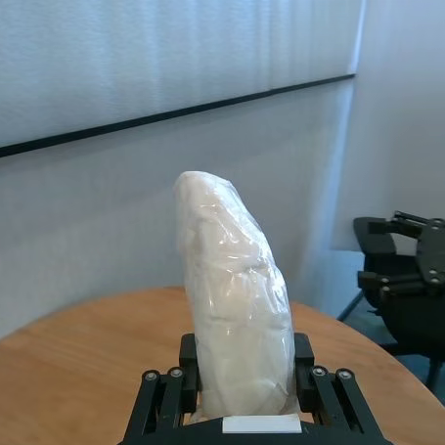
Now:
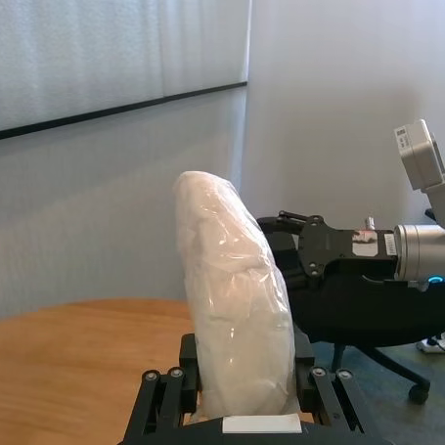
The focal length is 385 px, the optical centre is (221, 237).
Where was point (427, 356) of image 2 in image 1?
out of view
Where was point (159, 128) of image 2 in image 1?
[263, 121]
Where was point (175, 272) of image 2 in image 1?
hidden
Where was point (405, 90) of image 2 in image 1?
out of view
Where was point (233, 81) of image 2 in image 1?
[340, 73]
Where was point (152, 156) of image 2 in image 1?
[253, 150]
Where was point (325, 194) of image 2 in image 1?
[433, 196]
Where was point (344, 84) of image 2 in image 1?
out of view
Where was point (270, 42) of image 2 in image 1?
[384, 31]
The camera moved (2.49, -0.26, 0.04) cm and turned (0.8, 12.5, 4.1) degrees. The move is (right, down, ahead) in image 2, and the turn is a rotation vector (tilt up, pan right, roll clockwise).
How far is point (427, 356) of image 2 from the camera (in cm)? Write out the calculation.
In image 1: out of view, so can't triangulate
Depth ≈ 153.6 cm
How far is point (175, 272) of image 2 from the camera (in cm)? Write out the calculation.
In image 1: hidden, so can't triangulate
Depth ≈ 104.6 cm
